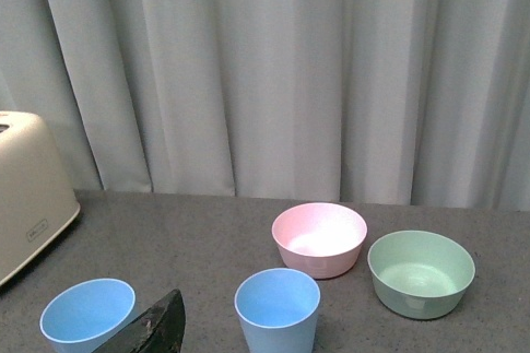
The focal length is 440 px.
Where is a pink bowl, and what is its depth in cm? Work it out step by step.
Pixel: (319, 238)
Endpoints: (275, 219), (359, 255)
Size in pixels = sqrt((359 - 275)^2 + (255 - 219)^2) = 91 px
Real size ≈ 12.0 cm
Depth = focal length * real size / size in pixels = 440 * 12.0 / 91 = 58.0 cm
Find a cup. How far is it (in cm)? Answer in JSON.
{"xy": [86, 318], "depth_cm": 39.8}
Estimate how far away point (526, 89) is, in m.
0.634
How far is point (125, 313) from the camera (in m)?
0.402
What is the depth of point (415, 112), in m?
0.623
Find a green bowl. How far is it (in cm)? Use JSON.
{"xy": [421, 272], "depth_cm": 53.6}
